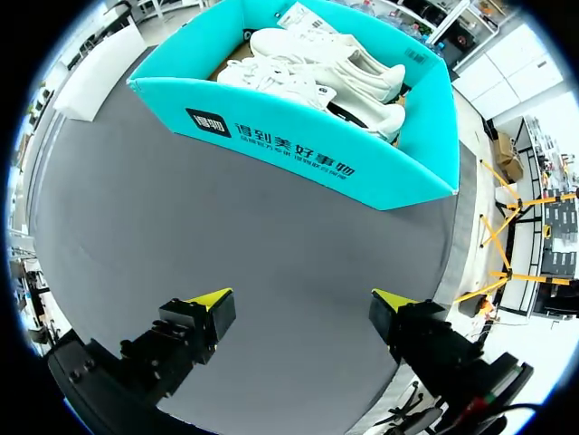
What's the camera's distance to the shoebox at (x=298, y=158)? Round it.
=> 22 cm
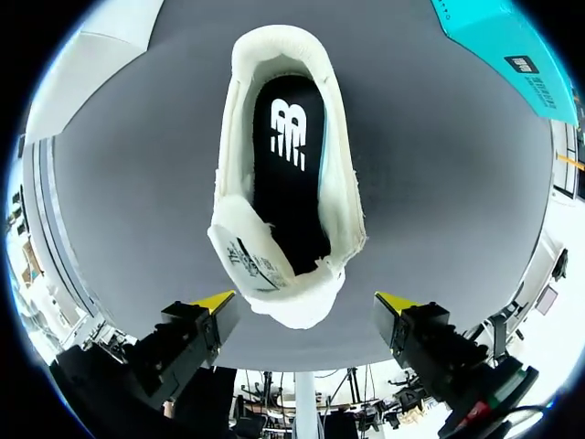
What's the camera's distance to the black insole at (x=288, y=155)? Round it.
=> 15 cm
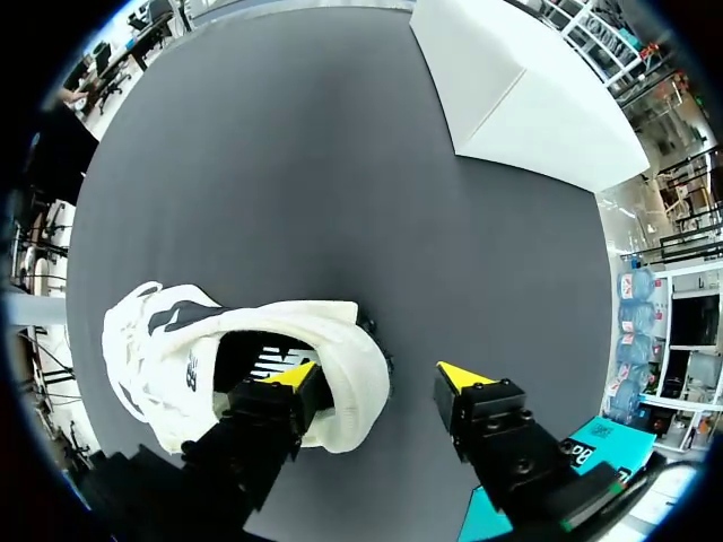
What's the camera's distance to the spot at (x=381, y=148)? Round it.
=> 22 cm
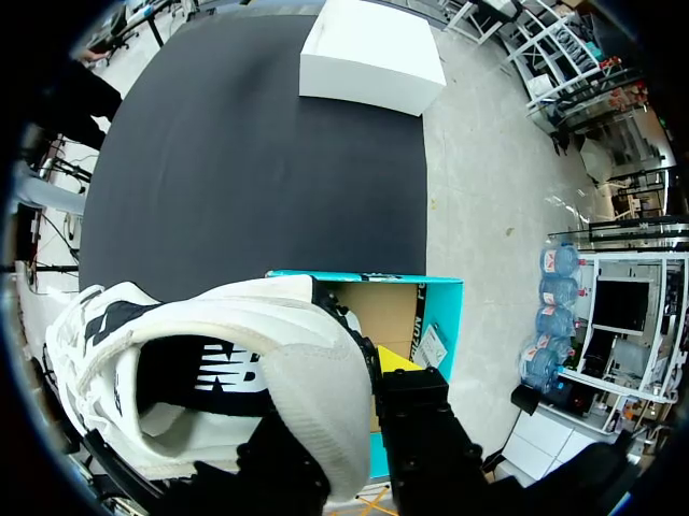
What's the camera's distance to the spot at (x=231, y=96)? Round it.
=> 37 cm
